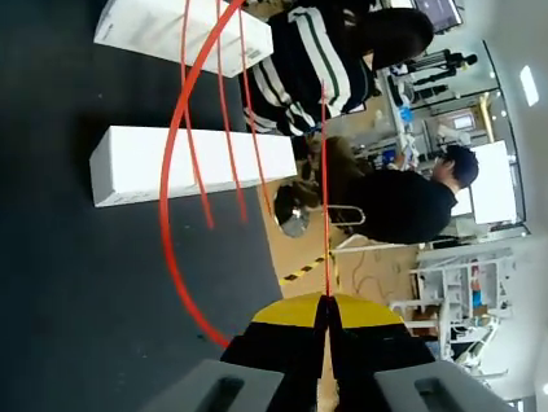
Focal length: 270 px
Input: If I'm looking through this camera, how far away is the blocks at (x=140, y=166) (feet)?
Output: 0.8
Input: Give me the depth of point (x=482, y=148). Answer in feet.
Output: 5.1
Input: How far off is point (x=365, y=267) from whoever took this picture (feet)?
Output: 8.6
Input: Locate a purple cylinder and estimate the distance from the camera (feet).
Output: purple cylinder not found
